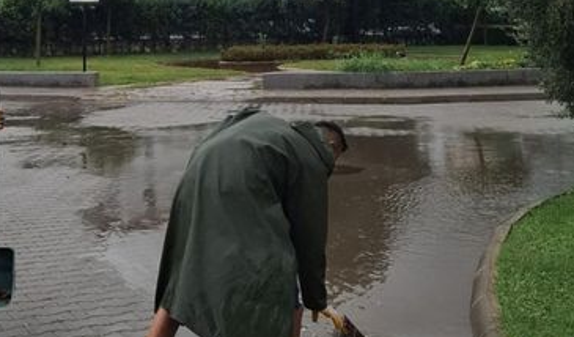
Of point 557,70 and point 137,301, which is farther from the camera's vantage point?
point 557,70

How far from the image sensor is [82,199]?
9.28m

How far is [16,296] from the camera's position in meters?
6.08

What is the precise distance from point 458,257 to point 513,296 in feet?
5.59

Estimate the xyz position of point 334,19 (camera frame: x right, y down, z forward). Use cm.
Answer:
(172, -543, 3670)

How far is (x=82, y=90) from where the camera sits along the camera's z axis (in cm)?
2092

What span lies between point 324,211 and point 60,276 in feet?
9.89

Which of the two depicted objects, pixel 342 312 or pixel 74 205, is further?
pixel 74 205

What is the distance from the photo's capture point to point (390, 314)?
5.97 meters

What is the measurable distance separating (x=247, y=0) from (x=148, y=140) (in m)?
23.5

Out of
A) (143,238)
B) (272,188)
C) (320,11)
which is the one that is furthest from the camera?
(320,11)

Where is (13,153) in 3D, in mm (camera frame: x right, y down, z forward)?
(-3365, -181, 12223)

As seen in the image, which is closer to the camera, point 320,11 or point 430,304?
point 430,304

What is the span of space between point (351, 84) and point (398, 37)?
18.9m

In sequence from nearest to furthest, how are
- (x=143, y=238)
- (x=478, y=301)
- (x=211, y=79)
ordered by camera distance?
(x=478, y=301)
(x=143, y=238)
(x=211, y=79)

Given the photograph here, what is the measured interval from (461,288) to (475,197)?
3058mm

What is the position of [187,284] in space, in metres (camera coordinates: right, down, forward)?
(-0.39, 0.46, 4.01)

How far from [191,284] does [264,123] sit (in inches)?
27.7

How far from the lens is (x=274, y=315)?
398 centimetres

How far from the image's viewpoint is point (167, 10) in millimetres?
34623

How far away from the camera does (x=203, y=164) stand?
3960mm

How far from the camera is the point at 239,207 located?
3.90m

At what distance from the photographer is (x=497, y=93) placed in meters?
19.5
